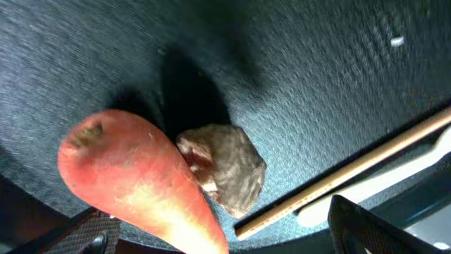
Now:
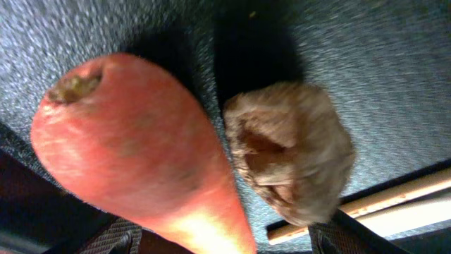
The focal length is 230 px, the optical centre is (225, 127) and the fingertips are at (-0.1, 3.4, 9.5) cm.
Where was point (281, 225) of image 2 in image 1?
[245, 222]
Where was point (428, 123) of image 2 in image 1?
[327, 130]
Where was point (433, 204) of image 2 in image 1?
[352, 188]
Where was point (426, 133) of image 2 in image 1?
[330, 137]
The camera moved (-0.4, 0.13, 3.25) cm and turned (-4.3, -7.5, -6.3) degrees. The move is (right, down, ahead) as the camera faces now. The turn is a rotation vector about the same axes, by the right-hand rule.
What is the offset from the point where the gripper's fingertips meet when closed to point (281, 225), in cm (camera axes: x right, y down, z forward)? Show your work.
Match in image 1: (245, 222)
Lens distortion: small
Corrected for the turn = (245, 222) rotated by (4.3, 7.5, 6.3) degrees = (265, 207)
Shift in y = 207 - 225 = -18 px
Pixels from centre = 207 - 127 = 80 px
Depth = (focal length · move down - pixels from centre · move ahead) / shift = (230 · 0.13 - 80 · 3.25) / (-18) = (29.9 - 260) / (-18) = -230.1 / (-18) = 12.8 cm
Right of the camera = (x - centre x) · depth / focal length = (281 - 225) · 12.8 / 230 = 3.1 cm
Down from the camera = (y - centre y) · depth / focal length = (225 - 127) · 12.8 / 230 = 5.5 cm
Offset = (right, down, depth) - fingertips = (3.1, 5.5, 12.8) - (-0.1, 3.4, 9.5) = (3.2, 2.1, 3.3) cm
Would the fingertips close on that exact spot? no
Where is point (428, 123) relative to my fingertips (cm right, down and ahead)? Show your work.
Match in image 1: (327, 130)
Lens distortion: small
Corrected for the turn = (327, 130) rotated by (4.3, 7.5, 6.3) degrees = (365, 126)
Shift in x = 365 - 428 = -63 px
Pixels from centre = 365 - 225 = 140 px
Depth = (focal length · move right - pixels from centre · move ahead) / shift = (230 · (-0.4) - 140 · 3.25) / (-63) = (-92 - 455) / (-63) = -547 / (-63) = 8.7 cm
Right of the camera = (x - centre x) · depth / focal length = (428 - 225) · 8.7 / 230 = 7.7 cm
Down from the camera = (y - centre y) · depth / focal length = (123 - 127) · 8.7 / 230 = -0.2 cm
Offset = (right, down, depth) - fingertips = (7.7, -0.2, 8.7) - (-0.1, 3.4, 9.5) = (7.8, -3.6, -0.8) cm
Would the fingertips close on that exact spot? no
